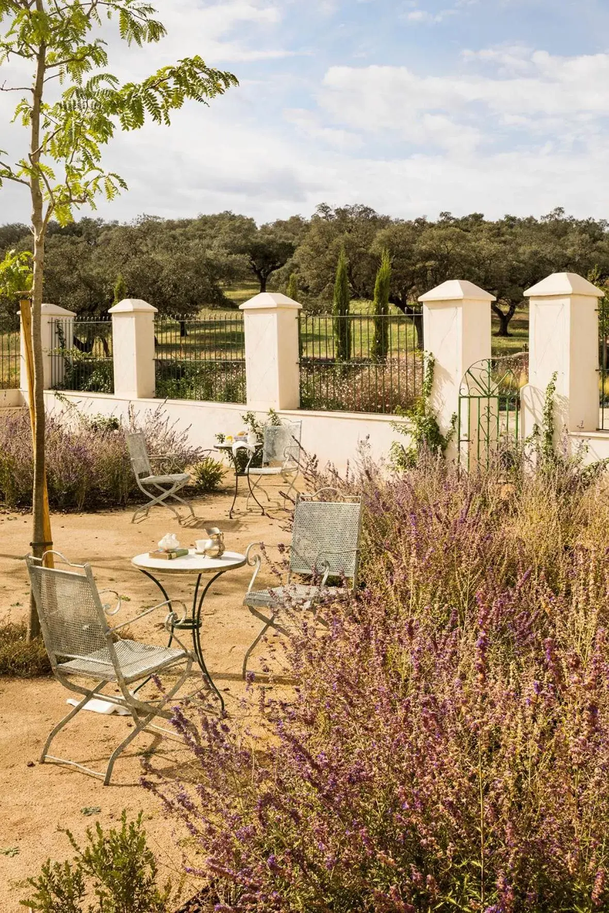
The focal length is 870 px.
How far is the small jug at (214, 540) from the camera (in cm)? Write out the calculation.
Edge pixels: (215, 527), (214, 558)
True span ≈ 18.3 cm
Apparent span = √((215 - 214)² + (558 - 527)²) = 31 px
Depth = focal length × true span / apparent span = 870 × 18.3 / 31 = 513.6 cm
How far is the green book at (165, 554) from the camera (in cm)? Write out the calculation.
Edge pixels: (148, 555), (188, 553)
True span ≈ 23.2 cm
Apparent span = √((188 - 148)² + (555 - 553)²) = 40 px
Depth = focal length × true span / apparent span = 870 × 23.2 / 40 = 504.6 cm
